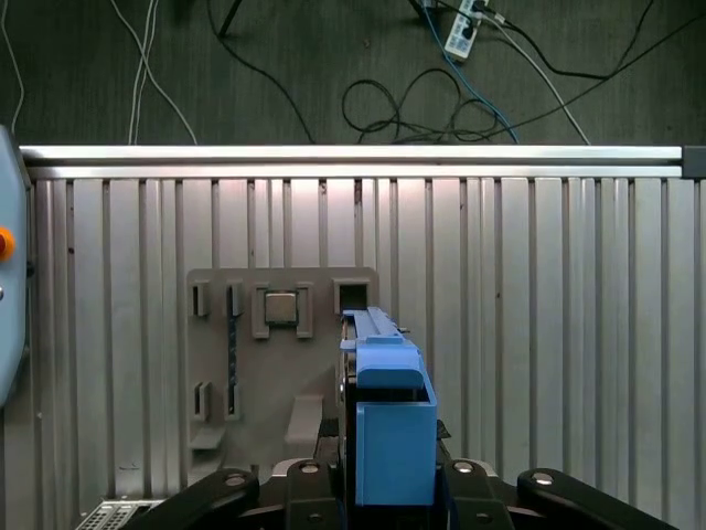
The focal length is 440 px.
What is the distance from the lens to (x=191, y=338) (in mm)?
481

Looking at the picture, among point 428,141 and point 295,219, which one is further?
point 428,141

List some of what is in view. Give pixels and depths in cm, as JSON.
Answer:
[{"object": "disk", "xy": [386, 375], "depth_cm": 11.1}, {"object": "grey parts tray", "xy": [321, 287], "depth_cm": 48.3}, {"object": "slatted table", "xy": [552, 331], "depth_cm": 50.4}, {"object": "small square chip", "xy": [281, 307], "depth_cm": 47.0}]

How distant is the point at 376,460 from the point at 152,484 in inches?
18.88

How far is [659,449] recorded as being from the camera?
0.510m

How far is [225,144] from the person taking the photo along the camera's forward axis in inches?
51.79

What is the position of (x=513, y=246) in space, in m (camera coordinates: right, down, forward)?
(0.187, -0.027, 0.502)

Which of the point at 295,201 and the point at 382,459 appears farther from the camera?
the point at 295,201

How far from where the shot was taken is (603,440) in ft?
1.663

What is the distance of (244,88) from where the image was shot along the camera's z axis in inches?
51.75

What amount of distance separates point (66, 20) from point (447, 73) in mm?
1156

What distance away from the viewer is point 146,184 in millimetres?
488

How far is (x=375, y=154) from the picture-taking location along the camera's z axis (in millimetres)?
492

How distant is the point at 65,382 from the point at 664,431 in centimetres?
69.1

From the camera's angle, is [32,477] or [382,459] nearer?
[382,459]

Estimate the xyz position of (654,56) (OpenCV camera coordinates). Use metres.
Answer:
(0.965, -0.676, 1.373)

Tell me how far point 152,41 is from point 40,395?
1.194 m

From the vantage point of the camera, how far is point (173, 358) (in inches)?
19.12
